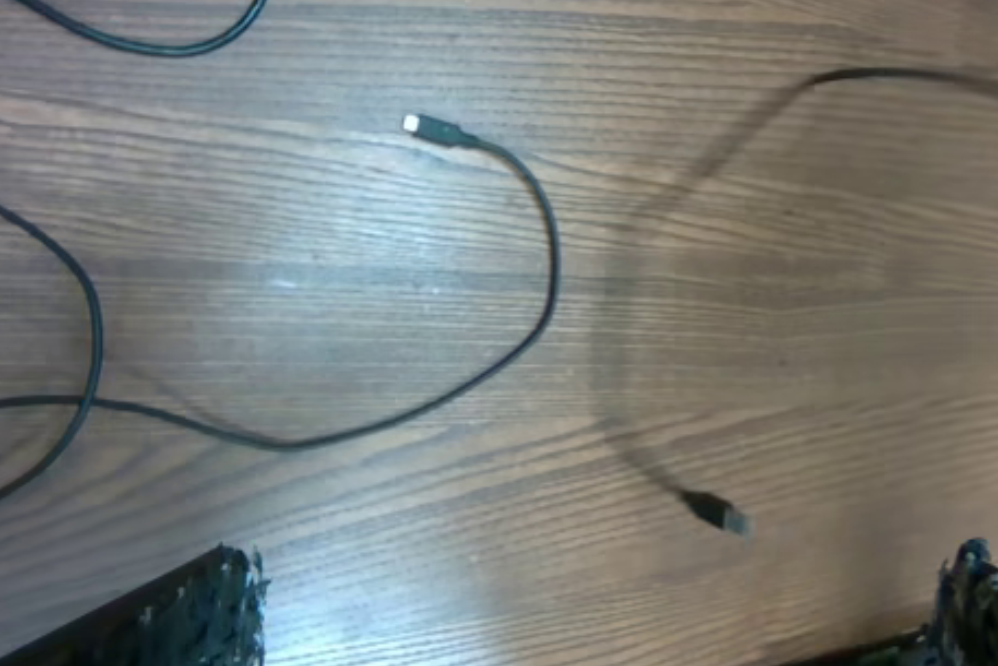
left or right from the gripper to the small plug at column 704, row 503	right
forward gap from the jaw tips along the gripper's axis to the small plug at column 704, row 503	33.0 cm
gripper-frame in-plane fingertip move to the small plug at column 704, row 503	right 6.8 cm, down 25.3 cm
